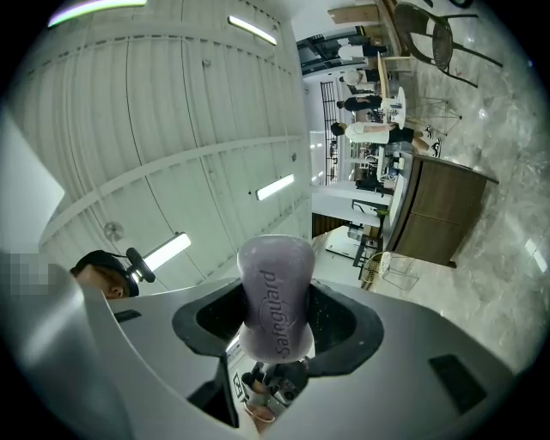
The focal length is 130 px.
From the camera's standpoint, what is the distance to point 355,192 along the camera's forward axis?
9.936 feet

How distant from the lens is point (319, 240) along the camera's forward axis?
6186 mm

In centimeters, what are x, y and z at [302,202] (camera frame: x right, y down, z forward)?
(75.7, -39.6, 388.7)

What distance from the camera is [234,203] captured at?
6.898 feet

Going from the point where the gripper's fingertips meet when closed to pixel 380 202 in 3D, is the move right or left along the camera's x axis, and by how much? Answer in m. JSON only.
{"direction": "right", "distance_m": 2.552}

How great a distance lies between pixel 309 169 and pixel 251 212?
7.218 ft

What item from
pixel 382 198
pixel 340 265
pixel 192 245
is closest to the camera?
pixel 192 245

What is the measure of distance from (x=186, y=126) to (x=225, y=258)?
210.0cm

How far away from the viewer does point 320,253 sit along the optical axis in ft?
20.062

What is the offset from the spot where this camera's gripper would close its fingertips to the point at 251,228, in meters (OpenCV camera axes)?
(-0.507, 0.202, 2.458)

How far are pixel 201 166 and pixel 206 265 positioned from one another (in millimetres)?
1528

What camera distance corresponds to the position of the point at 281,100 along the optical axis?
2.220 metres

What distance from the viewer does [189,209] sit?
5.006 feet

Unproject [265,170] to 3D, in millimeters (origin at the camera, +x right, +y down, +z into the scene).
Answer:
(-239, -897, 2516)

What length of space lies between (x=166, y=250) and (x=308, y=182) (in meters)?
3.624

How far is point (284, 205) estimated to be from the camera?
3409 mm

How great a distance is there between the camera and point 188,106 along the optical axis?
1132 mm

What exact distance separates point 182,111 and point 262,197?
1682 millimetres

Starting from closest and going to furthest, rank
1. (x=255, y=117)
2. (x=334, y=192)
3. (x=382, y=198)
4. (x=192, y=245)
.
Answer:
(x=192, y=245) < (x=255, y=117) < (x=382, y=198) < (x=334, y=192)

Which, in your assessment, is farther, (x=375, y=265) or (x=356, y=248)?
(x=356, y=248)

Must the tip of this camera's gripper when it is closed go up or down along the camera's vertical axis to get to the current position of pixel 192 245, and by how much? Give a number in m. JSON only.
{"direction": "down", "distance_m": 0.376}

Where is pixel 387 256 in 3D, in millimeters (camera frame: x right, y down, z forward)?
(1593, 597, 1510)

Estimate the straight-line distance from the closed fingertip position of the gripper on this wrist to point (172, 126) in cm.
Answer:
188.0

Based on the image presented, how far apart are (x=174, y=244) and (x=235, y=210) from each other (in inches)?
43.46

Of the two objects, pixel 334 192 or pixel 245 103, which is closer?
pixel 245 103

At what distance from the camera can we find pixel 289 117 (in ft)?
8.898

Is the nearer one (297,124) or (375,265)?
(297,124)
